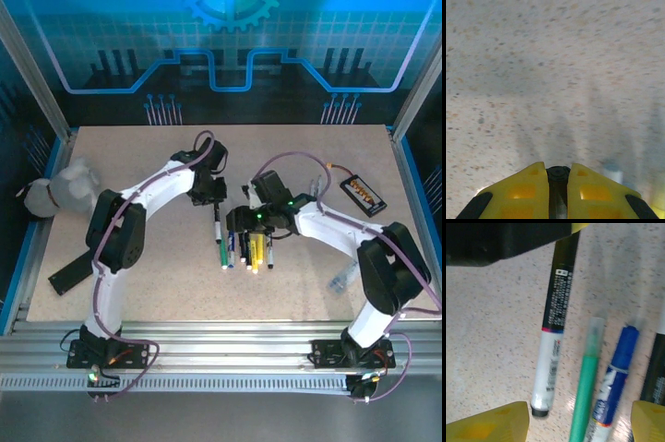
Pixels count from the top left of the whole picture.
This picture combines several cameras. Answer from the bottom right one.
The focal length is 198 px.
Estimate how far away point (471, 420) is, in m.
0.071
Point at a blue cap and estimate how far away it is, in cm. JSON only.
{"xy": [626, 341], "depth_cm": 15.7}
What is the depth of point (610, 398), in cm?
16.2
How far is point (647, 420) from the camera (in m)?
0.072
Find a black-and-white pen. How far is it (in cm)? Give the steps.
Pixel: (554, 316)
Edge pixels: (542, 321), (564, 324)
Apparent size = √((564 - 542)² + (324 - 321)²) = 22 px
Actual size ≈ 1.5 cm
Distance = focal length × actual size / apparent size = 198 × 1.5 / 22 = 13.5 cm
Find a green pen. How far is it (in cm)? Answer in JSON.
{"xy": [586, 396], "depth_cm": 18.1}
